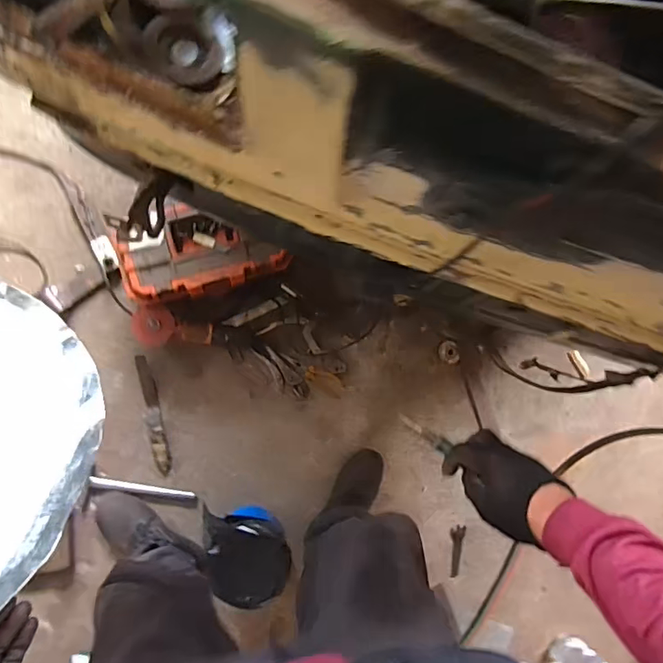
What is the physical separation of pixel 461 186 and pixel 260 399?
98.6cm

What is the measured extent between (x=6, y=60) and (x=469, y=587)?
158.0 centimetres

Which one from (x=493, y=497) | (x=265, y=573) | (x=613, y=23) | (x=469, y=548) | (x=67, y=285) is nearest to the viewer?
(x=493, y=497)

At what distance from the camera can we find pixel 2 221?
1298mm

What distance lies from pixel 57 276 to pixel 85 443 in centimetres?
84.8

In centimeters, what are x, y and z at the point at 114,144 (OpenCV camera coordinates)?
(-23.8, -20.5, 54.4)

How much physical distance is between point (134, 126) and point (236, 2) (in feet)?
0.668

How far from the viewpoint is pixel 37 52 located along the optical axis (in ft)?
1.584

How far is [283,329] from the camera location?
4.448 ft

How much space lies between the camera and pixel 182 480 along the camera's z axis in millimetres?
1325

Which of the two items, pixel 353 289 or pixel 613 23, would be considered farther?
pixel 353 289

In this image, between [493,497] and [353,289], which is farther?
[353,289]

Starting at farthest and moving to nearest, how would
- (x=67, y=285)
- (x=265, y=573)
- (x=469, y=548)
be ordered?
(x=469, y=548) → (x=67, y=285) → (x=265, y=573)

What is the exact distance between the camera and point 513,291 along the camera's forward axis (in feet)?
1.991

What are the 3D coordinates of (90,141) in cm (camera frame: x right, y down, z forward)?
(-27.3, -21.6, 56.3)

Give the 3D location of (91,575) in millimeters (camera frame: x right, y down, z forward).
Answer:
(-636, 645, 1314)

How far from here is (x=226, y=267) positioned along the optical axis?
1.174 meters

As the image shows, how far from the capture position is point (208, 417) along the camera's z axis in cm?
134.4

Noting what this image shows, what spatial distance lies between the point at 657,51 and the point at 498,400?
0.971 meters

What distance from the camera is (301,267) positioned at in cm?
139.7

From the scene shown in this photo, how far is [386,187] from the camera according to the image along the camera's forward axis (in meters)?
0.532

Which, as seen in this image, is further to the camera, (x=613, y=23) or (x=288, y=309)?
(x=288, y=309)

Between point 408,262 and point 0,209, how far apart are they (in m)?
1.213
